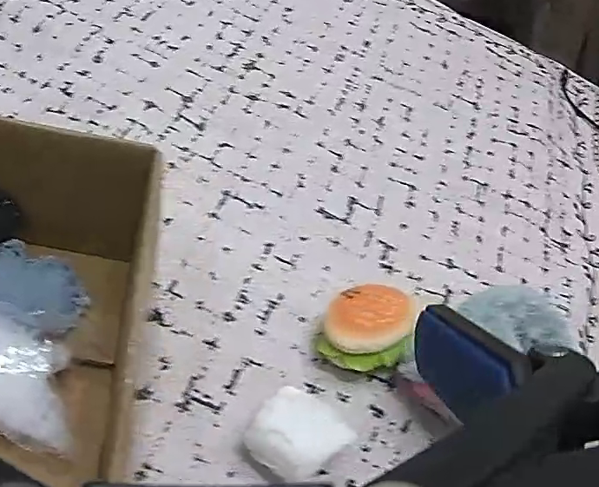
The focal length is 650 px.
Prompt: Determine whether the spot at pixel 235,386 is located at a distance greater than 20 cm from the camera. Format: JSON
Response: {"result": true}

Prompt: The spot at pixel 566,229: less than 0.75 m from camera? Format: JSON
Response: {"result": true}

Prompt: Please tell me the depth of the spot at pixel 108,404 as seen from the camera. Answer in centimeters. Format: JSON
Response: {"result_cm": 30.6}

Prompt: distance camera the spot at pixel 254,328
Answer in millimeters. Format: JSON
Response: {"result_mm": 363}

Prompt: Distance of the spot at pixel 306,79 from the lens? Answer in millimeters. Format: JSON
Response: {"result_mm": 531}

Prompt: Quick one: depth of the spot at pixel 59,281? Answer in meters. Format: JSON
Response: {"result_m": 0.319}

